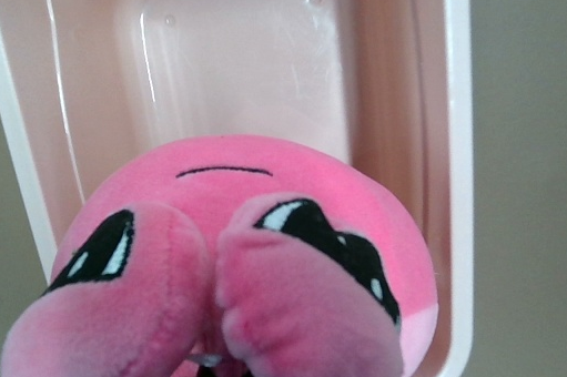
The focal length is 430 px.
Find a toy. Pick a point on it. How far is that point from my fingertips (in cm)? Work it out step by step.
Where the fingertips would meet: at (238, 365), depth ≈ 16.4 cm
Toy: at (235, 254), depth ≈ 11.1 cm
Ahead = object depth - fingertip depth = 11.1 - 16.4 = -5.3 cm
Right of the fingertips ≈ 0.3 cm
Down from the fingertips ≈ -4.8 cm
Distance = √(ahead² + right² + down²) = √((-5.3)² + 0.3² + (-4.8)²) = 7.2 cm
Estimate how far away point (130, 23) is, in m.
0.342
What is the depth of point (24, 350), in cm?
9.2
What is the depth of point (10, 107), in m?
0.239
